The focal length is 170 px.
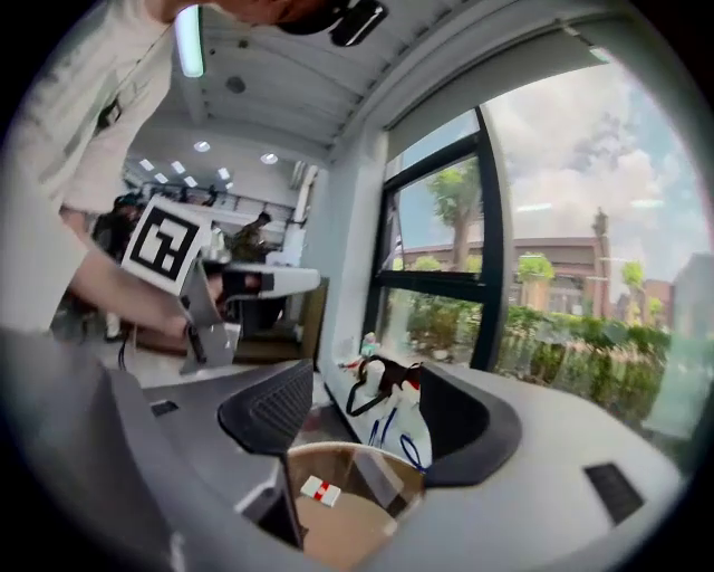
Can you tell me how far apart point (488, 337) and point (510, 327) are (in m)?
0.116

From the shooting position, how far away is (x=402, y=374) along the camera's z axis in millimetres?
807

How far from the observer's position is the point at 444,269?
2.850 ft

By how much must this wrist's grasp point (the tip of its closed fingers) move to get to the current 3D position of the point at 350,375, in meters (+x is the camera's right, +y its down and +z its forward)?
(-0.063, 0.554, 0.884)

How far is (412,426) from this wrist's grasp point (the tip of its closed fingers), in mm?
738

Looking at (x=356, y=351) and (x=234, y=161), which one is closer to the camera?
(x=356, y=351)

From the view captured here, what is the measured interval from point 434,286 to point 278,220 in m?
6.923

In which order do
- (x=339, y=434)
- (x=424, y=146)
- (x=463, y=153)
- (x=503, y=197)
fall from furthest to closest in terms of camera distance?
1. (x=424, y=146)
2. (x=339, y=434)
3. (x=463, y=153)
4. (x=503, y=197)

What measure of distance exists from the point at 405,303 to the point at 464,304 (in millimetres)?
451

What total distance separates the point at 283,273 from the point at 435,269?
0.918m

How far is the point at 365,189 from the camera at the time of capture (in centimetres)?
129.0

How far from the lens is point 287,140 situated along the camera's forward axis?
180.4 centimetres

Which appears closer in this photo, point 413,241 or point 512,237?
point 512,237

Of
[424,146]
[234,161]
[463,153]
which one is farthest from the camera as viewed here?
[234,161]

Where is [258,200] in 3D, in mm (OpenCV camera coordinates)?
(-4122, -3205, 5711)

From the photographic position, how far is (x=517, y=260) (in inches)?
22.28

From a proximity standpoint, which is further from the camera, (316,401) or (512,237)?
(316,401)

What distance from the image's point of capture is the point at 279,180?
19.513 feet

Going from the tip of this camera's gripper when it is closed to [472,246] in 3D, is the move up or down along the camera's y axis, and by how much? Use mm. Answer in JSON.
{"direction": "up", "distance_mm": 222}

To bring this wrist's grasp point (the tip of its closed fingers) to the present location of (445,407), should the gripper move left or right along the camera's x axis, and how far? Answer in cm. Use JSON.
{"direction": "right", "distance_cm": 5.2}

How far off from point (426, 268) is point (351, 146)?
5.033 ft

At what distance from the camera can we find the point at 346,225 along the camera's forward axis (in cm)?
131.8

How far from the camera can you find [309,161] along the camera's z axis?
2.103 metres

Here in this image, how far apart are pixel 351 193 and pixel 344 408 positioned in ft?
5.251

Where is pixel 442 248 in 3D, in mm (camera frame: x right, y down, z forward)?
(460, -185, 897)

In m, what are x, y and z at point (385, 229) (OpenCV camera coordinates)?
(0.194, -0.421, 1.337)

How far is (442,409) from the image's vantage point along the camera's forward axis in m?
0.074
